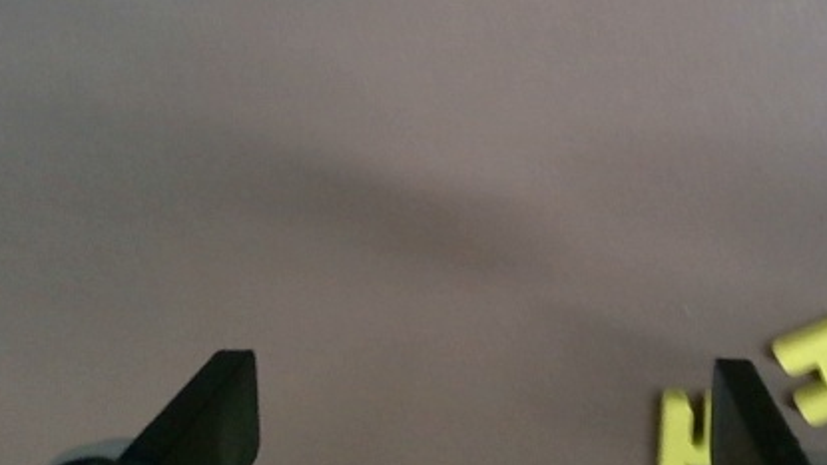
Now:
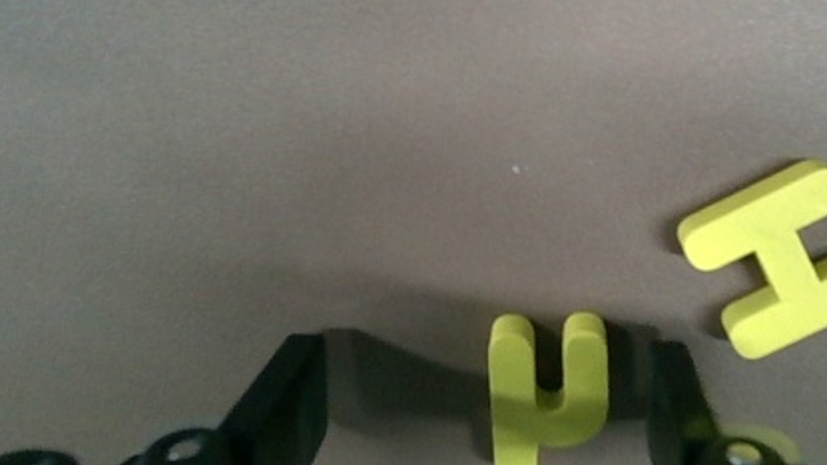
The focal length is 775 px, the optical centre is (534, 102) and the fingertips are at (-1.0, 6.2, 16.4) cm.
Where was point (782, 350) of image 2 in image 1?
out of view
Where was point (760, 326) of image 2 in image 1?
[819, 406]
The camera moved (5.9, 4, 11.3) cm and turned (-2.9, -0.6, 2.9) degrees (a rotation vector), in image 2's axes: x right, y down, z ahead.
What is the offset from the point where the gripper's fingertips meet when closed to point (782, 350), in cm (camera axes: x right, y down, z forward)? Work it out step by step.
In image 1: out of view, so can't triangulate
Depth ~ 15.4 cm
Right of the camera = (x - centre x) * depth / focal length = (782 - 534) * 15.4 / 775 = 4.9 cm
Down from the camera = (y - centre y) * depth / focal length = (350 - 102) * 15.4 / 775 = 4.9 cm
Offset = (right, down, depth) - fingertips = (4.9, 4.9, 15.4) - (-1.0, 6.2, 16.4) = (5.9, -1.3, -1.0) cm
Between the fingers? no
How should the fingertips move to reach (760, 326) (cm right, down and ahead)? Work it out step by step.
In image 1: (819, 406)
Lens distortion: small
Corrected for the turn = (819, 406) rotated by (2.9, 0.6, -2.9) degrees = (837, 348)
Parallax in x = 837 - 760 = 77 px
Pixels from centre = 837 - 534 = 303 px
Depth = (focal length * move right - pixels from centre * move ahead) / parallax = (775 * 5.9 - 303 * 11.3) / 77 = (4572.5 - 3423.9) / 77 = 1148.6 / 77 = 14.9 cm
Right of the camera = (x - centre x) * depth / focal length = (760 - 534) * 14.9 / 775 = 4.3 cm
Down from the camera = (y - centre y) * depth / focal length = (326 - 102) * 14.9 / 775 = 4.3 cm
Offset = (right, down, depth) - fingertips = (4.3, 4.3, 14.9) - (-1.0, 6.2, 16.4) = (5.3, -1.9, -1.5) cm
Between the fingers? no
